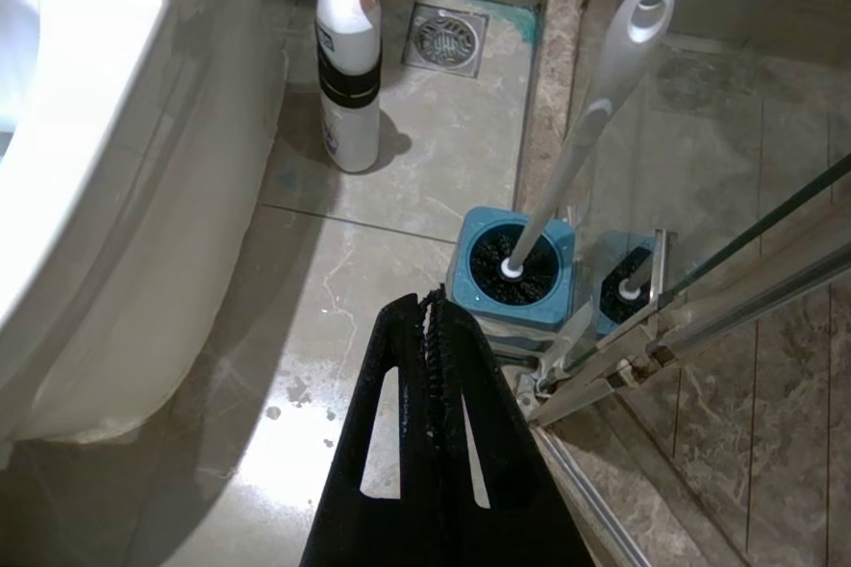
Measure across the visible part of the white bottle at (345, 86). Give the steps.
True size ≈ 6.0 cm
Opposite edges: (318, 86), (380, 86)
Size in pixels = 380 - 318 = 62 px
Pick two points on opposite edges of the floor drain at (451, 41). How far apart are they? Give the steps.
True size ≈ 9.6 cm
Opposite edges: (407, 34), (482, 47)
Size in pixels = √((482 - 407)² + (47 - 34)²) = 76 px
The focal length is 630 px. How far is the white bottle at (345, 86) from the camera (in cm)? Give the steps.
Distance from the camera = focal length · true size / size in pixels = 630 · 6.0 / 62 = 61.0 cm
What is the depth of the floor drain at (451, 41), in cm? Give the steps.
Distance from the camera = focal length · true size / size in pixels = 630 · 9.6 / 76 = 79.6 cm
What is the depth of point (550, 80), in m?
0.722
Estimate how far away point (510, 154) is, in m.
0.752
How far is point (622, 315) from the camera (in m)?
0.398
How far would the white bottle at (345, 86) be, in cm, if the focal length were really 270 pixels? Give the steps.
Distance from the camera = focal length · true size / size in pixels = 270 · 6.0 / 62 = 26.1 cm
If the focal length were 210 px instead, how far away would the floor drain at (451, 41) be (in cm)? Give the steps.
Distance from the camera = focal length · true size / size in pixels = 210 · 9.6 / 76 = 26.5 cm
